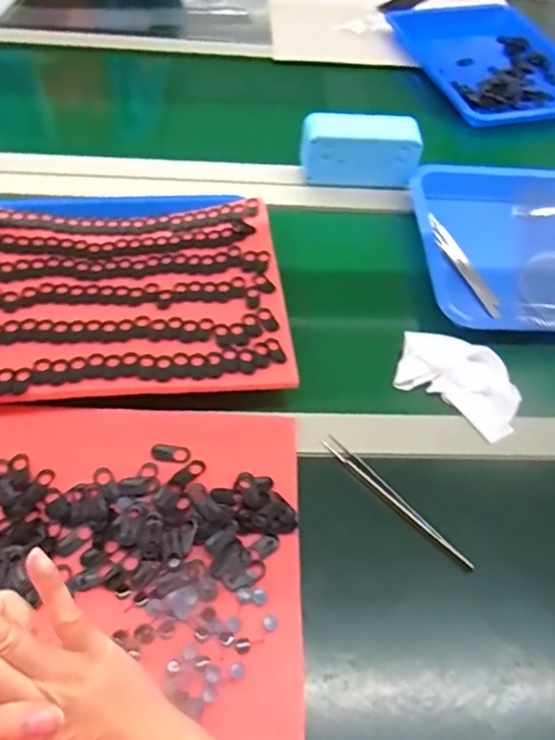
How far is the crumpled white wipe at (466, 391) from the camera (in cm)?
53.6
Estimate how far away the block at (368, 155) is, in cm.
71.4
